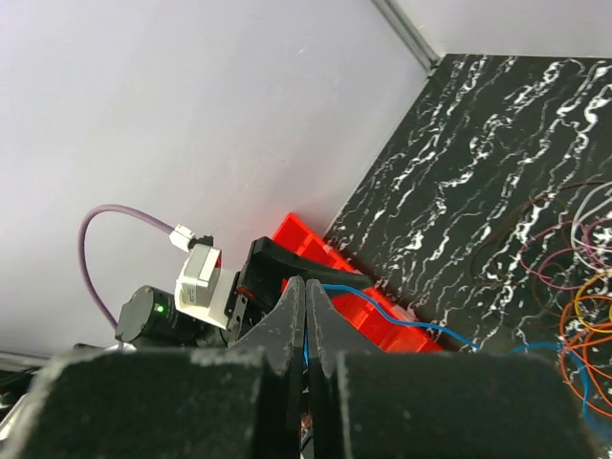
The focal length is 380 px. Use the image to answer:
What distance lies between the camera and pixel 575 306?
1.624ft

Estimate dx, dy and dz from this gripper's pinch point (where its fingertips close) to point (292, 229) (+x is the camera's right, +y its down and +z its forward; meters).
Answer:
(-0.041, -0.030, 0.772)

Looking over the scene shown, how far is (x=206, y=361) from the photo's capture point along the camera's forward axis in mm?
37

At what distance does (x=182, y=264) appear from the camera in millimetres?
844

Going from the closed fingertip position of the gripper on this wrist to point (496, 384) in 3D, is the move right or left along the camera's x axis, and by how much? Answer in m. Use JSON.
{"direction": "right", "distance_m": 0.018}

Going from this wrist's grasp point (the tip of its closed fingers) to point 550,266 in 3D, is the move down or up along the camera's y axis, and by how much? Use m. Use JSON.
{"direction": "down", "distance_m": 0.028}

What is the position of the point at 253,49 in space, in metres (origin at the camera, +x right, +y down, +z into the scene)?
(-0.109, -0.359, 0.726)

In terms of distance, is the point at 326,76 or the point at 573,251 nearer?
the point at 573,251

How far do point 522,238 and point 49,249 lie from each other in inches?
32.87

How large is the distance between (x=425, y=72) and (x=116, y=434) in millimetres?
1038

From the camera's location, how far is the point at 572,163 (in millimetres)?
571

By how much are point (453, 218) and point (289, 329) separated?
0.65 metres

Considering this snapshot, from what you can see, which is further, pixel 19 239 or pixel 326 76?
pixel 326 76

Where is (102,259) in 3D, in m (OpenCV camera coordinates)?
(-0.421, 0.053, 0.757)

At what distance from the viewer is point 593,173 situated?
54.5 cm

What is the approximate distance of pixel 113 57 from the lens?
2.057 ft

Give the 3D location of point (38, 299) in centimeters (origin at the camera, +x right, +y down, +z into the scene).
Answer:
(-53.4, 13.1, 73.0)

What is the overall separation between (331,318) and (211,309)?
0.846ft

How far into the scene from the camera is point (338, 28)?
0.79m

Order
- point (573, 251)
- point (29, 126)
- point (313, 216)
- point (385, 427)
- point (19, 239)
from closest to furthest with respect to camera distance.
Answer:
point (385, 427), point (573, 251), point (29, 126), point (19, 239), point (313, 216)

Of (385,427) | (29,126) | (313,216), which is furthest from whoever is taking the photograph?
(313,216)

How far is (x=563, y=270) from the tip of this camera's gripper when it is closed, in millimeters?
519

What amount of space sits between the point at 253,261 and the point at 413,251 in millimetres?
427

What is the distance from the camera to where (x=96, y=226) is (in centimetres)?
72.5

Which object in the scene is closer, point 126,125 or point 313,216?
point 126,125

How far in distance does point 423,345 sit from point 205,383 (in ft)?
1.92

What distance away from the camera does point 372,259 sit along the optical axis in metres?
0.78
